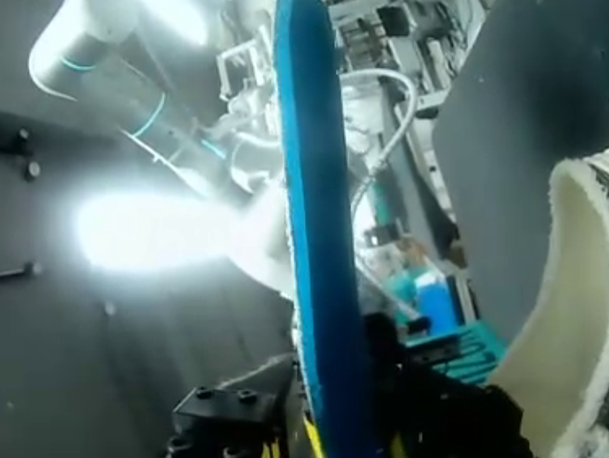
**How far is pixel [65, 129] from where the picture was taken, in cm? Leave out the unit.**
240.0

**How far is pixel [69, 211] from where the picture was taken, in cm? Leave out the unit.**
234.7

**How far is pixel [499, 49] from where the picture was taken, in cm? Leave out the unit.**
21.5

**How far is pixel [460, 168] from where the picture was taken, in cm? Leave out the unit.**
47.3

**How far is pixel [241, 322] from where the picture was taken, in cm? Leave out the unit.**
431.8

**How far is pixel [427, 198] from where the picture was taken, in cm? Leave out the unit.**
117.9

